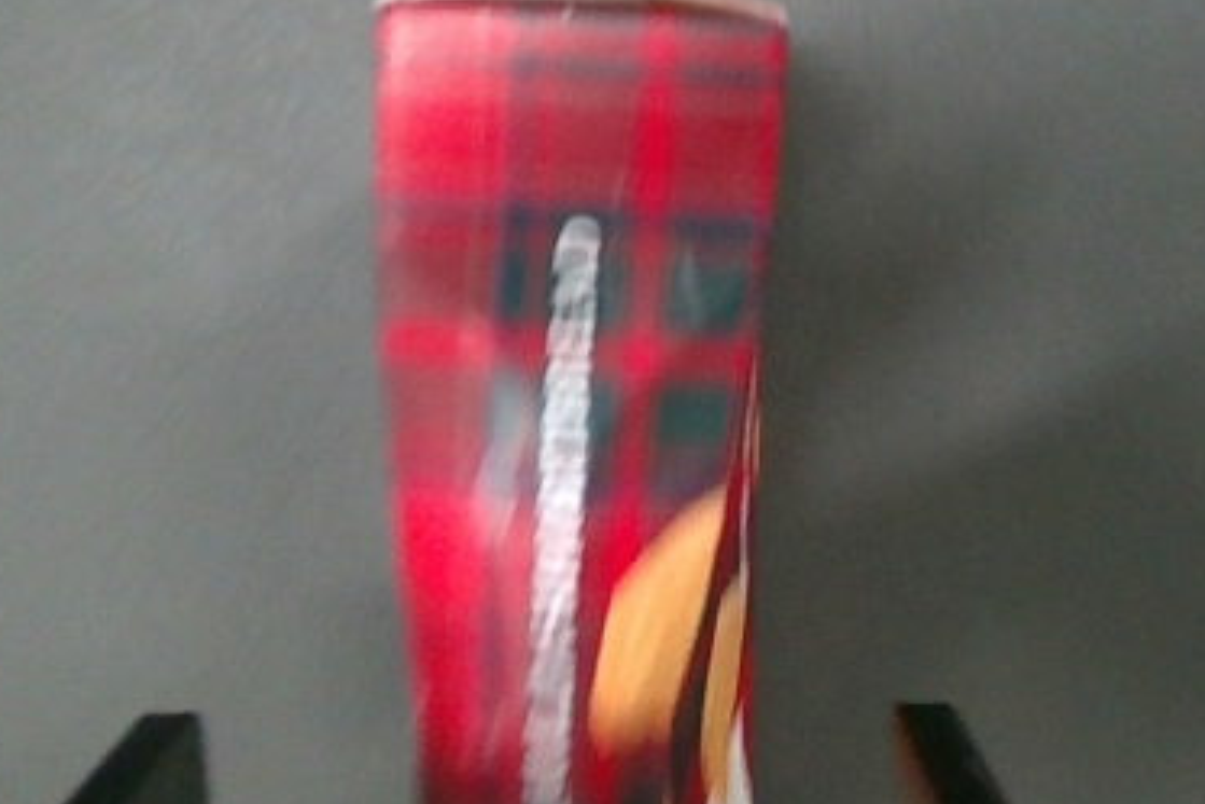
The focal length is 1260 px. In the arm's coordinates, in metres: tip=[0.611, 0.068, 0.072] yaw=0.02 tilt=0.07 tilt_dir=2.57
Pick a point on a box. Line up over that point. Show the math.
Box: pixel (576, 434)
Where the gripper would land: (539, 721)
Error right in the image: about 0.008 m
Error up in the image: about 0.044 m
Image right, in the arm's axes = (cos(yaw), sin(yaw)) = (cos(0.02), sin(0.02)) = (1.000, 0.020)
Image up, in the arm's axes = (-sin(yaw), cos(yaw)) = (-0.020, 1.000)
Move = error right * image right + error up * image up = 0.008 * (1.000, 0.020) + 0.044 * (-0.020, 1.000) = (0.007, 0.044) m
Goal = tip + move = (0.611, 0.068) + (0.007, 0.044) = (0.618, 0.112) m
Length of the move = sqrt(0.007^2 + 0.044^2) = 0.045 m
Lined up already (within 0.02 m)? 0.045 >= 0.02, so no
